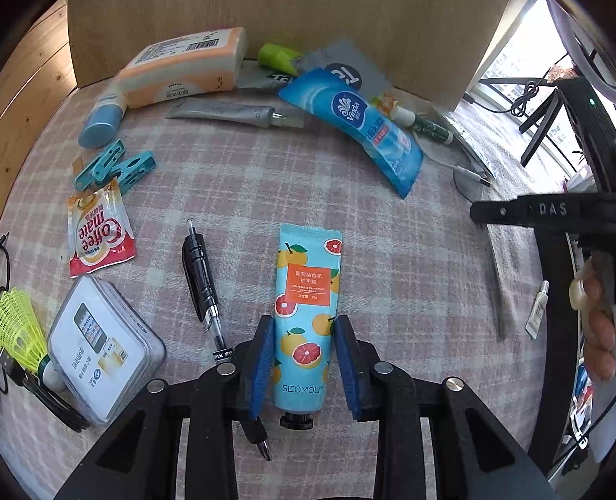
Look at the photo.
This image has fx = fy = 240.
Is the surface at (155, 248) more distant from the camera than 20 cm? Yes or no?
no
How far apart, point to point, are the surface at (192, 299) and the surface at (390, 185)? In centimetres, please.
15.2 cm
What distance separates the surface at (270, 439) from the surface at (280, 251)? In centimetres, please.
10.8 cm
